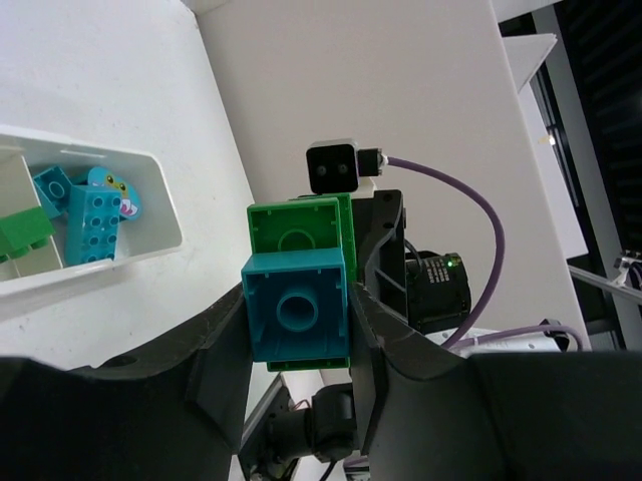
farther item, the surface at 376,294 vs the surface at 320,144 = surface at 320,144
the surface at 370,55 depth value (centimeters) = 76.1
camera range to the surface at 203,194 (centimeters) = 58.3
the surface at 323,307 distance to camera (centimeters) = 12.7
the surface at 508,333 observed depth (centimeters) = 42.5
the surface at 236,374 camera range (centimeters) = 10.3
